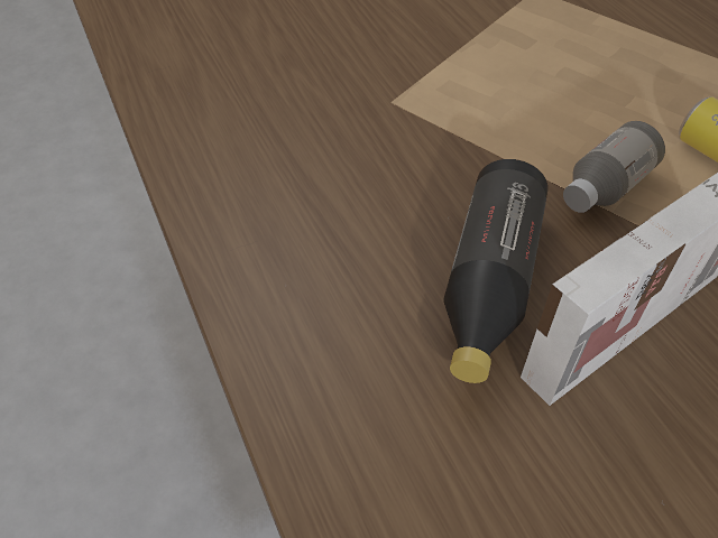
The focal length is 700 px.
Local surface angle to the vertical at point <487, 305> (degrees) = 63
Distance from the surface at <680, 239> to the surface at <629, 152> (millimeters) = 195
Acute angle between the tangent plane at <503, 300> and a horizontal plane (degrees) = 38
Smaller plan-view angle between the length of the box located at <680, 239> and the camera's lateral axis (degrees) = 37
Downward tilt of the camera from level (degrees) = 50
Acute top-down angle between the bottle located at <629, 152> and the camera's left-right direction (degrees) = 44
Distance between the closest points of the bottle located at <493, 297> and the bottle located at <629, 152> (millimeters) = 21
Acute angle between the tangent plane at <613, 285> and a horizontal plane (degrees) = 0
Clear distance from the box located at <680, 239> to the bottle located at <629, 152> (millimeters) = 77
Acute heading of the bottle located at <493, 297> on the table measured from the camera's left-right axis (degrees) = 73
